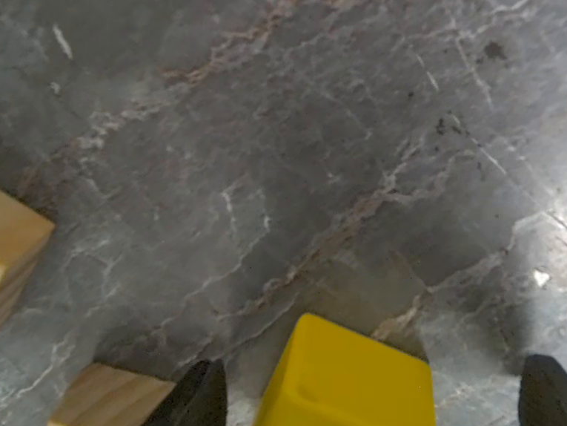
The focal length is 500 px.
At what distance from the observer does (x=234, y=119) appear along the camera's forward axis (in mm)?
88

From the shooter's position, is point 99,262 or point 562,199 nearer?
point 562,199

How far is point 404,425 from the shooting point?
0.297 ft

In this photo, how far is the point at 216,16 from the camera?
0.080 metres

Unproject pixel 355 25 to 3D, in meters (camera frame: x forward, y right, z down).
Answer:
(0.075, 0.011, -0.028)

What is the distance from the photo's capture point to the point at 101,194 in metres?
0.101

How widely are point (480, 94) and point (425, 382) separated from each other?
2.09 inches

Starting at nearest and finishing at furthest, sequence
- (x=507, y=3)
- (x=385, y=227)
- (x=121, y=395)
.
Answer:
(x=507, y=3) → (x=385, y=227) → (x=121, y=395)

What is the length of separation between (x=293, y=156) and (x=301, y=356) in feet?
0.109

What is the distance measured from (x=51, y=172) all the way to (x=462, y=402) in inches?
3.58

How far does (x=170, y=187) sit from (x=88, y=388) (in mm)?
45

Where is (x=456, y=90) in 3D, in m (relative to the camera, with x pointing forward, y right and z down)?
(0.077, 0.028, -0.019)

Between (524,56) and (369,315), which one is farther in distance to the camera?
(369,315)

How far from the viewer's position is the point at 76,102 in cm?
9.3

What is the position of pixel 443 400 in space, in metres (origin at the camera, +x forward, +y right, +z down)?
(0.108, 0.034, 0.036)

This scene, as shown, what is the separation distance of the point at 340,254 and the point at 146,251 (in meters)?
0.037

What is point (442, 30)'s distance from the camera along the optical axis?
73 mm

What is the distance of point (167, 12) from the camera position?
3.20 inches

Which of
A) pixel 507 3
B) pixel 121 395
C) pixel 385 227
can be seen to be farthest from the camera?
pixel 121 395

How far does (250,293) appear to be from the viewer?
0.105 meters

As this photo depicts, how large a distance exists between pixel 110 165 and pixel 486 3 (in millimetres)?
71

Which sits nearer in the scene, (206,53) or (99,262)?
(206,53)

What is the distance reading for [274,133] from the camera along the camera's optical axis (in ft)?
0.287
